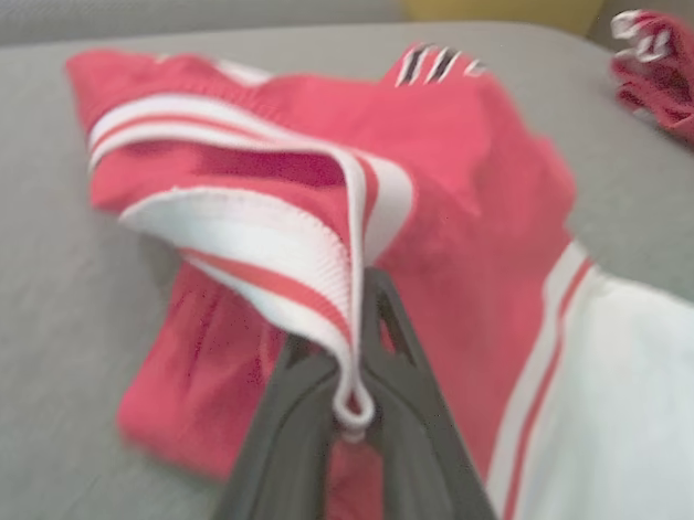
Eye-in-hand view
Estimate the real-world distance between the surface at 356,10 and the surface at 614,144. Answer in cm.

37.4 cm

What's the distance to the surface at 196,422 from the camera position? Answer in cm.

13.9 cm

Between the surface at 528,78 and the surface at 196,422, what's the distance? Answer in cm.

37.8 cm

From the surface at 18,518, how far is the surface at 525,84? Answer in cm.

40.2 cm

